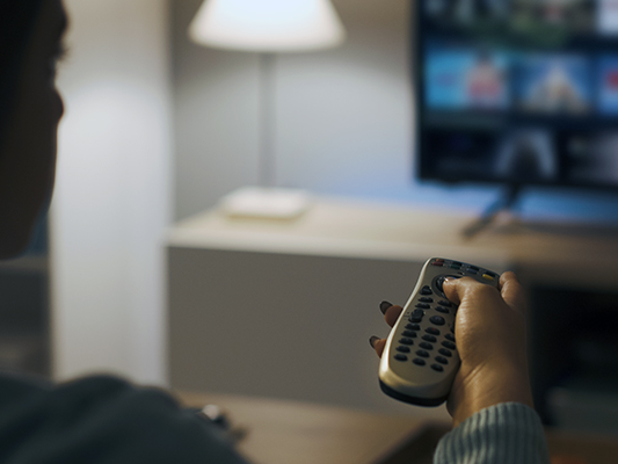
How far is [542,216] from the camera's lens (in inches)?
107

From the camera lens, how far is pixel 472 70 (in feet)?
8.20

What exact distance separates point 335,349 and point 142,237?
0.87 metres

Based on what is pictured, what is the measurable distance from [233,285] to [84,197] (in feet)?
1.45

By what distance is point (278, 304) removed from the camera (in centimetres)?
242

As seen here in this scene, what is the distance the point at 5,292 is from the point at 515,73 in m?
1.10

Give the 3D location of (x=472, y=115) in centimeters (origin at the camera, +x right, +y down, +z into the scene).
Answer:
(33, -23, 253)

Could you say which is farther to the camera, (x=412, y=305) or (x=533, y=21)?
(x=533, y=21)

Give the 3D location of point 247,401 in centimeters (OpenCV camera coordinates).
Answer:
(-7, 20, 147)

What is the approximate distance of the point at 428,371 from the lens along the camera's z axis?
69 centimetres

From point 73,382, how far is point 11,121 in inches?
4.2

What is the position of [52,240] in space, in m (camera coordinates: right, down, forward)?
(-0.53, 0.02, 2.58)

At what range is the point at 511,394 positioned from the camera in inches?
24.8

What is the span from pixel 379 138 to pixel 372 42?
0.71 ft

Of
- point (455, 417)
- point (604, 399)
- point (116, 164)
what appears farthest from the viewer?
point (116, 164)

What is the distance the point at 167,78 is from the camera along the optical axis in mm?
3002

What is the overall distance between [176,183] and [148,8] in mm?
443

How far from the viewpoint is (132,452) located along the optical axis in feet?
1.46

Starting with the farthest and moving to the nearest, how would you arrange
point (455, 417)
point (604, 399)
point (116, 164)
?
point (116, 164) > point (604, 399) > point (455, 417)

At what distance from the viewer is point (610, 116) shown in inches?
95.6

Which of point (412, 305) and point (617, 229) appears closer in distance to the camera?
point (412, 305)

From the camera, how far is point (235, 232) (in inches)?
98.4

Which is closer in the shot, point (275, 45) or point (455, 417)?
point (455, 417)
